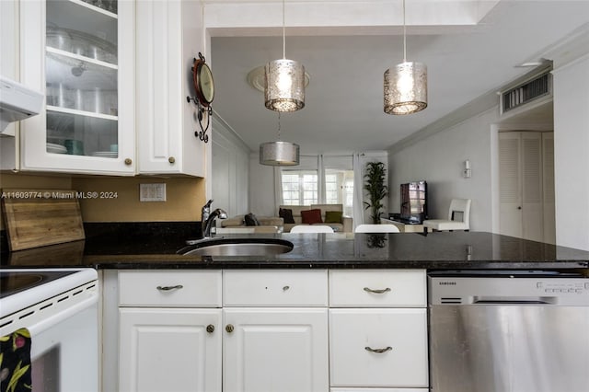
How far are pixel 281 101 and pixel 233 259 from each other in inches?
39.9

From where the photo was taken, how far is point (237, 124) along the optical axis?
477 cm

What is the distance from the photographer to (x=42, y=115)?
3.83ft

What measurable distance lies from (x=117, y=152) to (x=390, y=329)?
155 centimetres

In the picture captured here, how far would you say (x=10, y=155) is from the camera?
1.12 metres

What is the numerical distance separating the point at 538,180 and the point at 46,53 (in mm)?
5172

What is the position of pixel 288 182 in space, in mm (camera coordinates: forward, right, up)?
(7848, -181, 403)

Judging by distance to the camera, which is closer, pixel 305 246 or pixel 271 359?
pixel 271 359

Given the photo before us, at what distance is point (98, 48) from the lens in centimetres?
132

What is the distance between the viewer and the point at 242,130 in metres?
5.15

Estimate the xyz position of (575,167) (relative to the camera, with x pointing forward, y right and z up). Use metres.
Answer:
(2.22, 2.41, 0.24)

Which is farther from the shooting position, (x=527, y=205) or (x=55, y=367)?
(x=527, y=205)

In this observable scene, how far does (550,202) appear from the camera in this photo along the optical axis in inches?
142

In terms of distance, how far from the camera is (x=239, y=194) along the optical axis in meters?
6.41

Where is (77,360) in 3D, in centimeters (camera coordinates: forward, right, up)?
(89, -75, -56)

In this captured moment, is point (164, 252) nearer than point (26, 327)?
No

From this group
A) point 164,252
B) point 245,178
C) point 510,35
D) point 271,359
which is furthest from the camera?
point 245,178

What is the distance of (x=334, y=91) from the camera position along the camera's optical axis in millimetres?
3348

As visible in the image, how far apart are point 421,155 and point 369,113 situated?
216cm

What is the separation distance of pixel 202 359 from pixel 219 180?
3.85 meters

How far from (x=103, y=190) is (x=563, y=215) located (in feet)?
12.2

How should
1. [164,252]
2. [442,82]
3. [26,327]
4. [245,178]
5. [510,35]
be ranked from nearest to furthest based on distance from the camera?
[26,327]
[164,252]
[510,35]
[442,82]
[245,178]

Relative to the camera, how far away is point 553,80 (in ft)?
8.20
